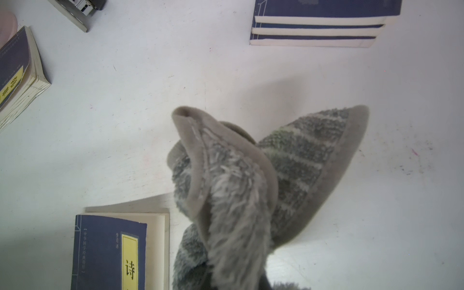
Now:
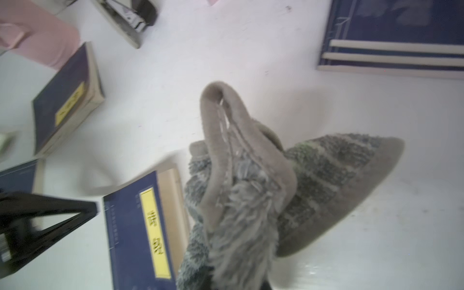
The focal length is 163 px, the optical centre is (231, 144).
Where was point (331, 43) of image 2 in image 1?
[256, 20]
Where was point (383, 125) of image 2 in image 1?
[300, 84]
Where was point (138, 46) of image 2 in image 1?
[86, 30]
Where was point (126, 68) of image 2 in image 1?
[74, 51]
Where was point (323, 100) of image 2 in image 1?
[256, 68]
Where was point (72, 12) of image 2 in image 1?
out of view
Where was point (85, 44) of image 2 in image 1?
[24, 28]
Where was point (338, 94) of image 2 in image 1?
[267, 62]
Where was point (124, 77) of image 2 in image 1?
[72, 60]
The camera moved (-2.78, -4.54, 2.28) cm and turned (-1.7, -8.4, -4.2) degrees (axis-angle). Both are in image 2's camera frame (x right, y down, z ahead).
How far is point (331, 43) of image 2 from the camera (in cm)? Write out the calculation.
Match in image 1: (256, 20)
Lens distortion: small, but non-square pixels can throw off triangulation
Depth by eye: about 14.5 cm
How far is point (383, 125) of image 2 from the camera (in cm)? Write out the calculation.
Match in image 1: (300, 84)
Lens distortion: small
Without the rotation = (300, 84) rotated by (1.7, 8.4, 4.2) degrees = (336, 80)
Parallax in x = 336 - 383 = -47 px
Pixels from centre = 336 - 231 = 105 px
Depth = (focal length * move right - pixels from centre * move ahead) / parallax = (163 * (-2.78) - 105 * 2.28) / (-47) = (-453.14 - 239.4) / (-47) = -692.54 / (-47) = 14.7 cm
